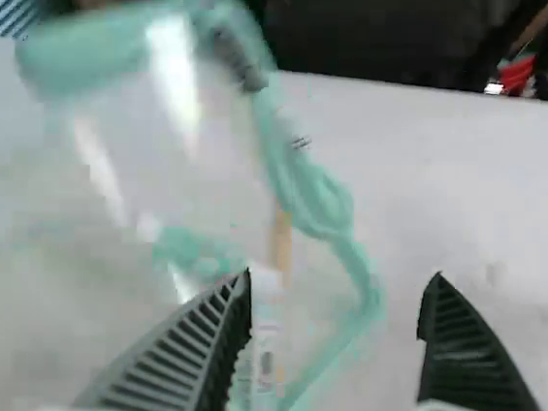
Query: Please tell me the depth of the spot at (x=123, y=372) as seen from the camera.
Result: Approx. 9 cm.
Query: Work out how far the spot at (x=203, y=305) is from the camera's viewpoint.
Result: Approx. 11 cm.
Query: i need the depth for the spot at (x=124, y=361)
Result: Approx. 9 cm.
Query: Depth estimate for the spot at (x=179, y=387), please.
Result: Approx. 8 cm.
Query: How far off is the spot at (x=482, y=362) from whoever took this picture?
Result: Approx. 9 cm.
